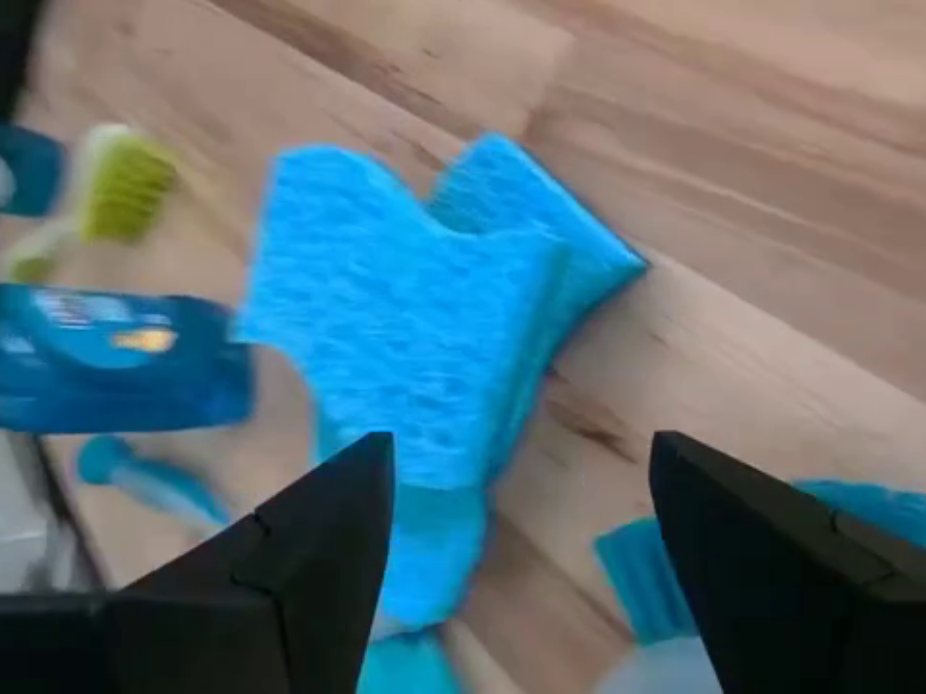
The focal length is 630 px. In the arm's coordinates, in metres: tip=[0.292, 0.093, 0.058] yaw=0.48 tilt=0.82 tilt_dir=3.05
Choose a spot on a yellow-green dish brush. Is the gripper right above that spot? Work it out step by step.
Yellow-green dish brush: pixel (124, 176)
Where the gripper would land: (699, 430)
Offset right in the picture ≈ -0.299 m
Offset up in the picture ≈ 0.122 m
Picture right, in the arm's axes = (cos(yaw), sin(yaw)) = (cos(0.48), sin(0.48)) = (0.887, 0.462)
Picture up, in the arm's axes = (-sin(yaw), cos(yaw)) = (-0.462, 0.887)
Move = offset right * picture right + offset up * picture up = -0.299 * (0.887, 0.462) + 0.122 * (-0.462, 0.887) = (-0.322, -0.030) m
Target = tip + move = (0.292, 0.093) + (-0.322, -0.030) = (-0.030, 0.063) m
Distance to move = sqrt((-0.322)^2 + (-0.030)^2) = 0.323 m
Lined up (within 0.02 m)? 0.323 >= 0.02, so no
